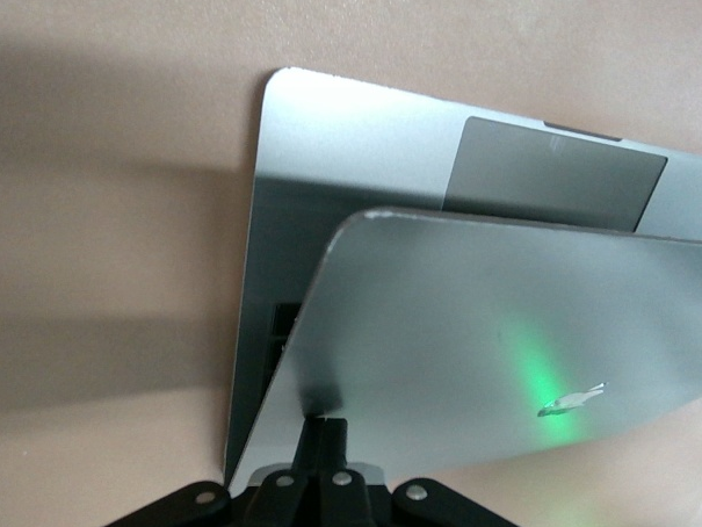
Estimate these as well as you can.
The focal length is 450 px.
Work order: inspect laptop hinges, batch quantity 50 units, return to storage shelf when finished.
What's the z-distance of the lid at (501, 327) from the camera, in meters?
0.170 m
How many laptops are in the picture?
There is one laptop.
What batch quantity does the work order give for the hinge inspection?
50 units
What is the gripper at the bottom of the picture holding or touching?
It appears to be touching or gripping the edge of the laptop's lid.
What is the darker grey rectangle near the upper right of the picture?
A laptop's touchpad
